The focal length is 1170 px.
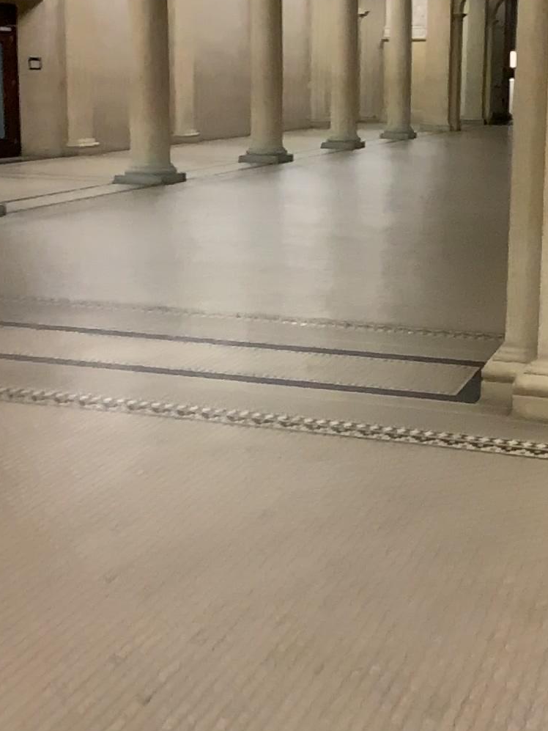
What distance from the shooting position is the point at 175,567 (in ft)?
12.3

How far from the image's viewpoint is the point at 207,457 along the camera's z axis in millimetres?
4778

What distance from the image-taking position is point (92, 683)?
3088mm

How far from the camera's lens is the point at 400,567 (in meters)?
3.72

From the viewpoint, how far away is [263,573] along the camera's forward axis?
3.70 metres

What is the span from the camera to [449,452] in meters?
4.82

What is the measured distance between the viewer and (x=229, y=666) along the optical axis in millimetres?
3152
